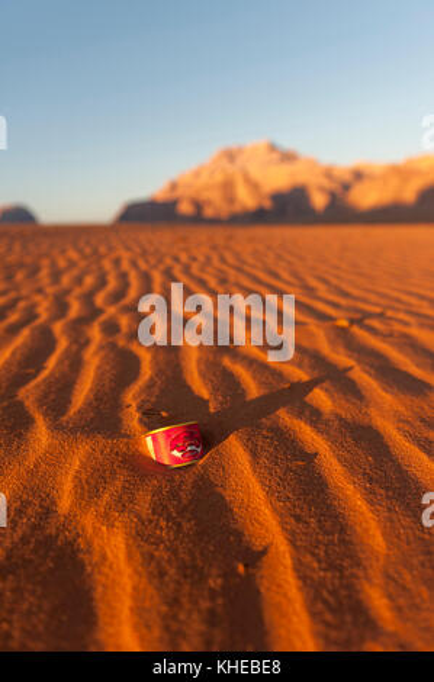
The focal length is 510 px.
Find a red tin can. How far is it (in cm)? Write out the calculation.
Pixel: (176, 444)
Edge pixels: (147, 446), (202, 443)
Size in the image = √((202 − 147)² + (446 − 443)²) = 55 px
Real size ≈ 8.1 cm
Depth = focal length × real size / size in the image = 510 × 8.1 / 55 = 75.1 cm
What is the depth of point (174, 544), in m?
0.624
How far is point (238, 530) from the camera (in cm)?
64.3
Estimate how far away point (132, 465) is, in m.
0.759
